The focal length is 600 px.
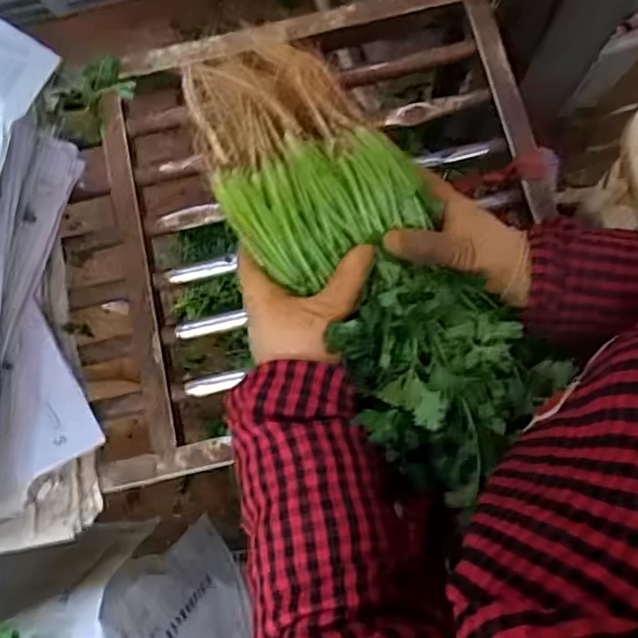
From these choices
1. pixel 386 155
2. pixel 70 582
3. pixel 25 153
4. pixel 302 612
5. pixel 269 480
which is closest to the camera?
pixel 302 612

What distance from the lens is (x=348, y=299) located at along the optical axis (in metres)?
0.42

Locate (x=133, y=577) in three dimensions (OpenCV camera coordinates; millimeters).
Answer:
(-203, 282, 656)

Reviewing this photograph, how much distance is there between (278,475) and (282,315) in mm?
115

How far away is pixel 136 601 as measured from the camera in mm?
636

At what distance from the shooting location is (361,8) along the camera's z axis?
2.229 feet

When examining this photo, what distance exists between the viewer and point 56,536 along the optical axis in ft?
1.77

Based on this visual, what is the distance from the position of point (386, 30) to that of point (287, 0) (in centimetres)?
152.9

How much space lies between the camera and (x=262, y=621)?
343 millimetres

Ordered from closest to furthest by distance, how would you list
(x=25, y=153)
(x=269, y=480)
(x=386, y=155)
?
(x=269, y=480) → (x=386, y=155) → (x=25, y=153)

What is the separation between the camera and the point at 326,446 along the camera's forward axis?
0.37m

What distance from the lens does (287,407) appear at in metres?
0.39

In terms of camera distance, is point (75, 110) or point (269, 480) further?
point (75, 110)

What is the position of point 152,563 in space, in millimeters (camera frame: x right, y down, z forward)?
(-202, 297, 729)

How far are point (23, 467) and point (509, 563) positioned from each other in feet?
1.42

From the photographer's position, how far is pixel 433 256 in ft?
1.43

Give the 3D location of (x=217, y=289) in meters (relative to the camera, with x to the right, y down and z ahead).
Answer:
(-0.106, -0.030, 0.627)

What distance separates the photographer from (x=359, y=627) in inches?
12.65

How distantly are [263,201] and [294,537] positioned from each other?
24.1 centimetres

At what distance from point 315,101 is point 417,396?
0.763 feet

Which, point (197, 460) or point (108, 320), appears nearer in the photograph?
point (197, 460)

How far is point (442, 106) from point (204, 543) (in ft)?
2.32
